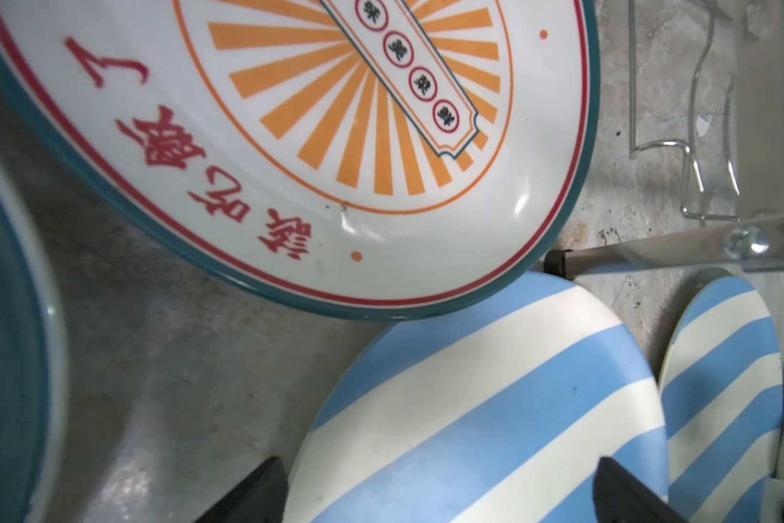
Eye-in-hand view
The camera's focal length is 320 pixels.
Operator: Fingertips to the blue-and-white striped plate at (466, 427), what's the distance?
a: 1.6 inches b: 3.2 inches
Robot: a
Operator: Could you estimate how far the cream plate at (346, 146) is from the fingertips of the gripper?
a: 4.1 inches b: 6.1 inches
Robot: a
